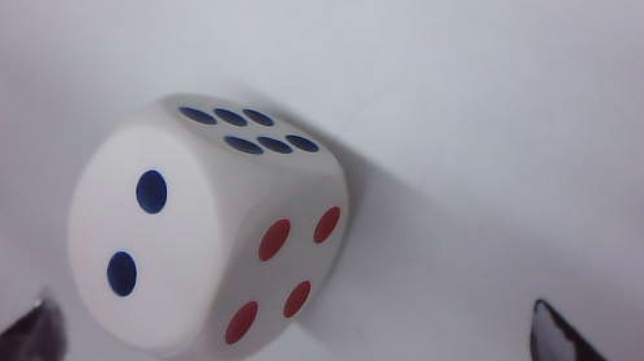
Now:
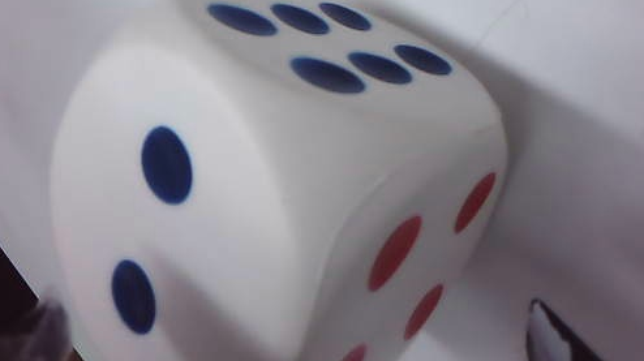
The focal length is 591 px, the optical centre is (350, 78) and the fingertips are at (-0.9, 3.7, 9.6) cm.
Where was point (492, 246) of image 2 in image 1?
[344, 267]
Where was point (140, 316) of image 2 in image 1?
[124, 284]
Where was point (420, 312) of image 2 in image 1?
[294, 298]
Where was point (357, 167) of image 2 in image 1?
[256, 188]
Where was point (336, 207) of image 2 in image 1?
[243, 207]
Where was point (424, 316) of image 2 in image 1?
[298, 303]
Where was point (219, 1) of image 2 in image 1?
[185, 105]
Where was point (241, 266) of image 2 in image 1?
[191, 241]
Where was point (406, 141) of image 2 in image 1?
[283, 177]
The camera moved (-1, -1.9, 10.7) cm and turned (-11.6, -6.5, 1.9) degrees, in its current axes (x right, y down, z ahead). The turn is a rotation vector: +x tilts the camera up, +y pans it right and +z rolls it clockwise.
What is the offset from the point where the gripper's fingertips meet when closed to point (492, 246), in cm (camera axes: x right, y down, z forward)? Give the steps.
Same point in image 1: (344, 267)
Lens distortion: small
Corrected for the turn = (344, 267) rotated by (11.6, 6.5, -1.9) degrees = (414, 141)
Disparity in y = 141 − 246 = -105 px
Pixels from centre = 141 − 78 = 63 px
Depth = (focal length × move down − pixels from centre × move ahead) / disparity = (591 × (-1.9) − 63 × 10.7) / (-105) = (-1122.9 − 674.1) / (-105) = -1797 / (-105) = 17.1 cm
Right of the camera = (x − centre x) × depth / focal length = (492 − 350) × 17.1 / 591 = 4.1 cm
Down from the camera = (y − centre y) × depth / focal length = (246 − 78) × 17.1 / 591 = 4.9 cm
Offset = (right, down, depth) − fingertips = (4.1, 4.9, 17.1) − (-0.9, 3.7, 9.6) = (5.0, 1.2, 7.5) cm
Between the fingers? no
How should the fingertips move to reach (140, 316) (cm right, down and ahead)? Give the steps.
Same point in image 1: (124, 284)
Lens distortion: small
Corrected for the turn = (124, 284) rotated by (11.6, 6.5, -1.9) degrees = (211, 158)
Disparity in y = 158 − 316 = -158 px
Pixels from centre = 158 − 78 = 80 px
Depth = (focal length × move down − pixels from centre × move ahead) / disparity = (591 × (-1.9) − 80 × 10.7) / (-158) = (-1122.9 − 856) / (-158) = -1978.9 / (-158) = 12.5 cm
Right of the camera = (x − centre x) × depth / focal length = (140 − 350) × 12.5 / 591 = -4.4 cm
Down from the camera = (y − centre y) × depth / focal length = (316 − 78) × 12.5 / 591 = 5.0 cm
Offset = (right, down, depth) − fingertips = (-4.4, 5.0, 12.5) − (-0.9, 3.7, 9.6) = (-3.5, 1.3, 2.9) cm
Between the fingers? no
